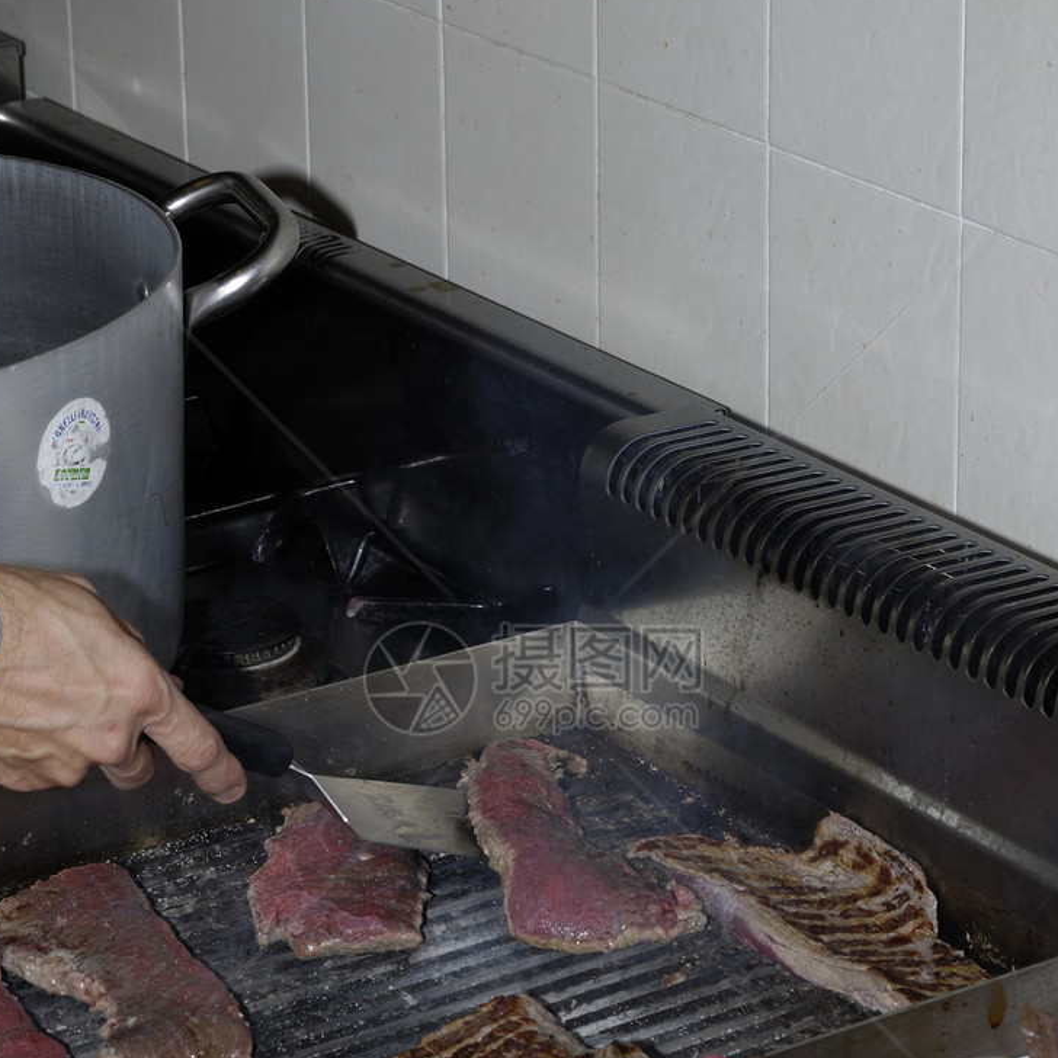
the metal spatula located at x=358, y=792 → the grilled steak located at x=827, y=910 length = 0.3 m.
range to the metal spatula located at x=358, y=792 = 1.6 m.
